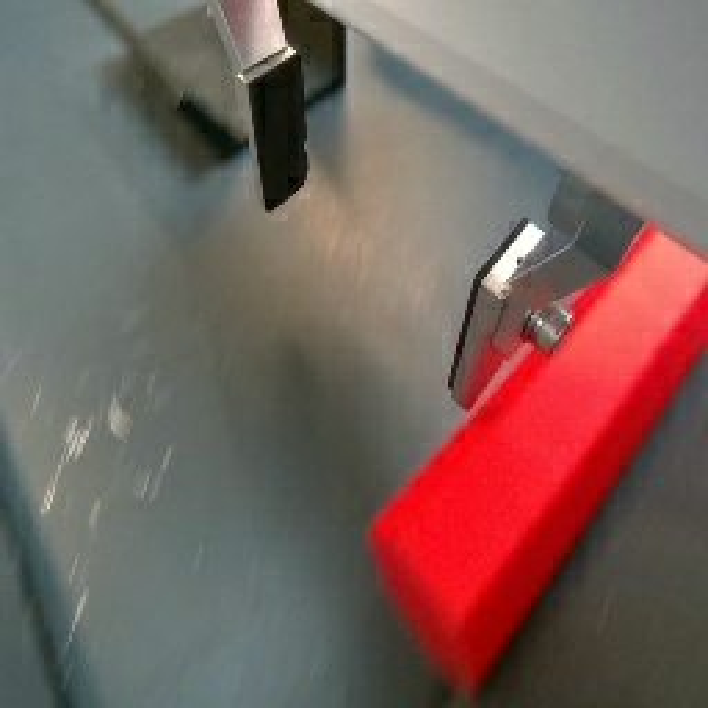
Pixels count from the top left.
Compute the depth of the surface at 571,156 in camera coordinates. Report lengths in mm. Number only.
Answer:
68
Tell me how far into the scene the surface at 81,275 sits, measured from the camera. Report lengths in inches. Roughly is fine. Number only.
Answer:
8
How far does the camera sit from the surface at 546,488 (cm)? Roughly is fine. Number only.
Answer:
12
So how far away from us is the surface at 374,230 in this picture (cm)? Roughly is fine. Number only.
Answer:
21
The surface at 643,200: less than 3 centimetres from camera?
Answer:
No
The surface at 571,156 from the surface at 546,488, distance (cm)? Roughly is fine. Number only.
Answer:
7
